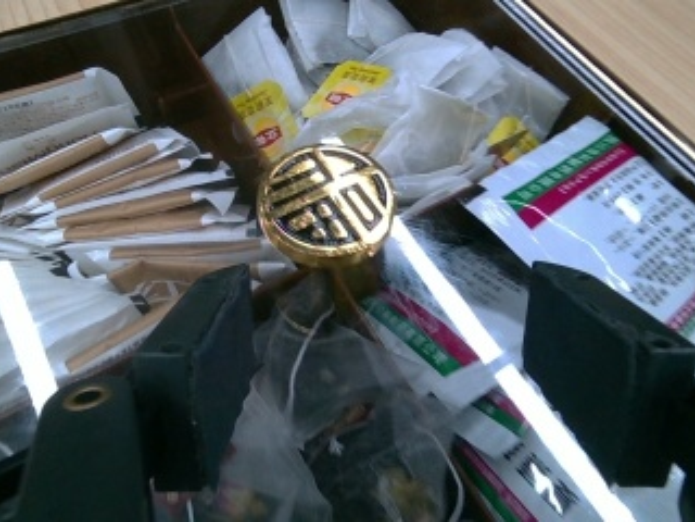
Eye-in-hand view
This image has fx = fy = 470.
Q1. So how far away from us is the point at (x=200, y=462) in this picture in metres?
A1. approx. 0.067 m

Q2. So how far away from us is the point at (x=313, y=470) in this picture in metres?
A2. approx. 0.112 m

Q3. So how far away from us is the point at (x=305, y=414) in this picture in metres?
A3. approx. 0.116 m

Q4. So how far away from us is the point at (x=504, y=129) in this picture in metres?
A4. approx. 0.193 m

